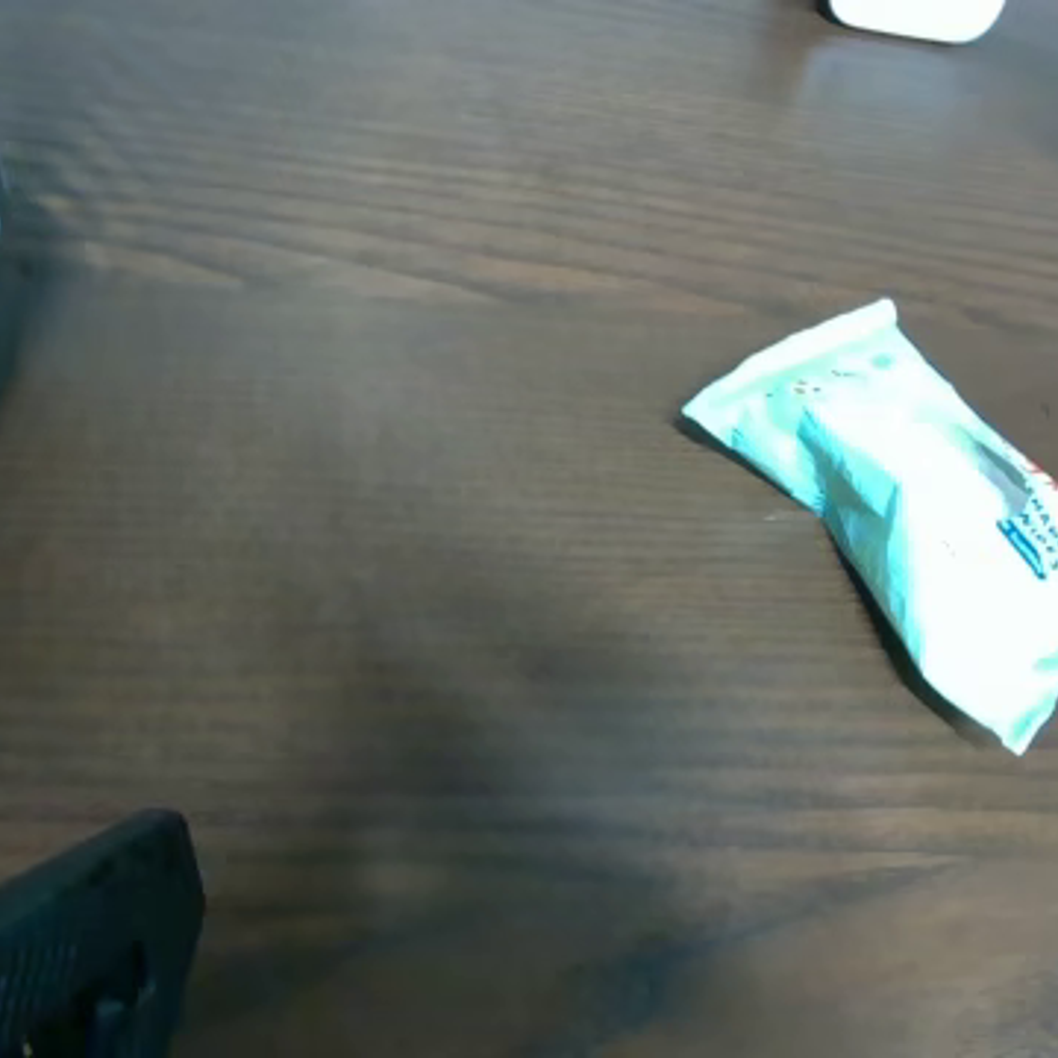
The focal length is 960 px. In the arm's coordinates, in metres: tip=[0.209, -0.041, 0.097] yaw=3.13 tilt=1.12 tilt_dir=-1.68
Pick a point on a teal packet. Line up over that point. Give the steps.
Teal packet: pixel (997, 571)
Going straight down, the gripper lands at: (535, 1048)
Error right in the image ≈ 0.099 m
Error up in the image ≈ 0.101 m
Image right, in the arm's axes = (cos(yaw), sin(yaw)) = (cos(3.13), sin(3.13)) = (-1.000, 0.012)
Image up, in the arm's axes = (-sin(yaw), cos(yaw)) = (-0.012, -1.000)
Move = error right * image right + error up * image up = 0.099 * (-1.000, 0.012) + 0.101 * (-0.012, -1.000) = (-0.100, -0.100) m
New position = tip + move = (0.209, -0.041) + (-0.100, -0.100) = (0.109, -0.141) m
Distance to move = sqrt((-0.100)^2 + (-0.100)^2) = 0.141 m
Already lined up (within 0.02 m)? 0.141 >= 0.02, so no
